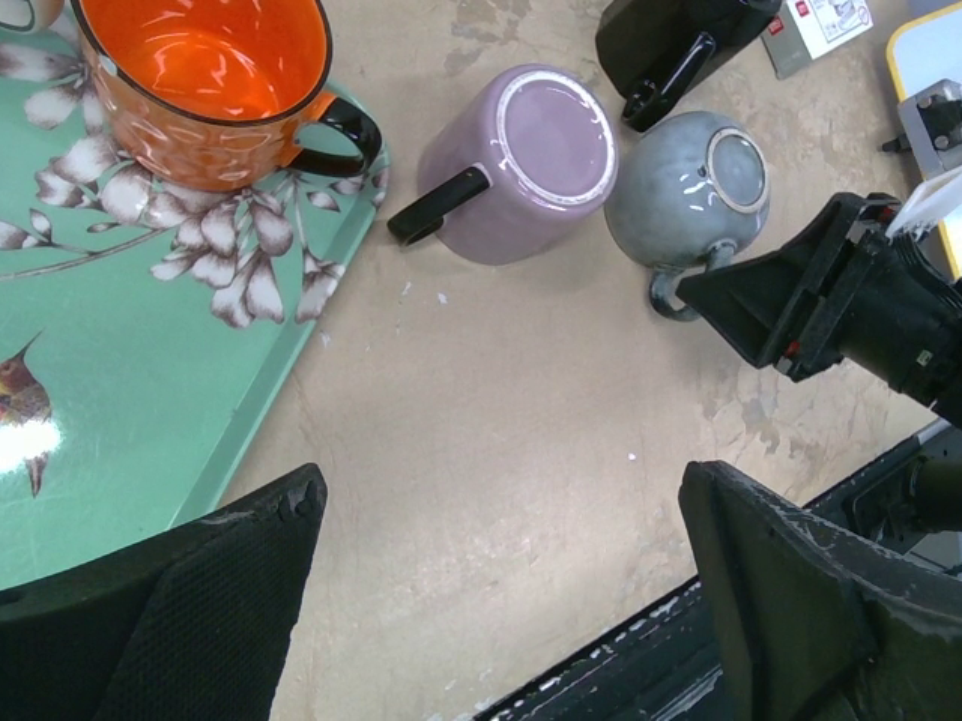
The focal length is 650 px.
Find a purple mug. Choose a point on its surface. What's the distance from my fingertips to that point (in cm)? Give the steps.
Where the fingertips would meet: at (516, 476), depth ≈ 14.8 cm
Purple mug: at (516, 168), depth ≈ 31.1 cm
Forward = object depth − fingertip depth = 31.1 − 14.8 = 16.3 cm
Right of the fingertips ≈ -0.9 cm
Down from the fingertips ≈ -12.0 cm
Straight-line distance = √(forward² + right² + down²) = √(16.3² + (-0.9)² + (-12.0)²) = 20.3 cm
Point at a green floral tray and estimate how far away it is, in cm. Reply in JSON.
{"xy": [117, 293], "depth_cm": 29.0}
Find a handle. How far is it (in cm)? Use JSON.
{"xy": [420, 218], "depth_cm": 32.3}
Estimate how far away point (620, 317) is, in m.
0.442
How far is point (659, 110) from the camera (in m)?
0.434
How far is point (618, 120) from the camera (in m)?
0.460
